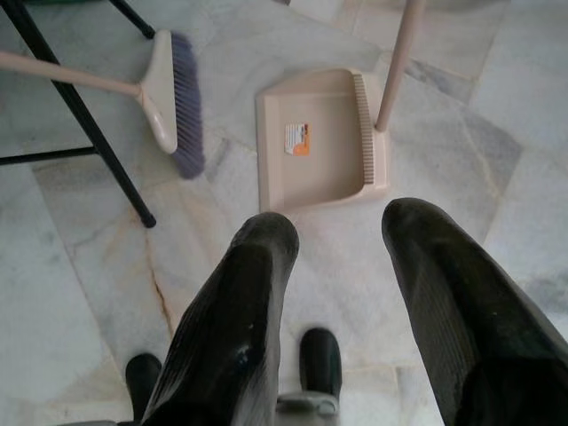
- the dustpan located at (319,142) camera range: 69.9 cm
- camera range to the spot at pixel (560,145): 68.5 cm
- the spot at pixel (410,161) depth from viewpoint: 69.4 cm
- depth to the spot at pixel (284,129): 71.2 cm
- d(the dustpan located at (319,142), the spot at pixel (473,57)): 37.1 cm
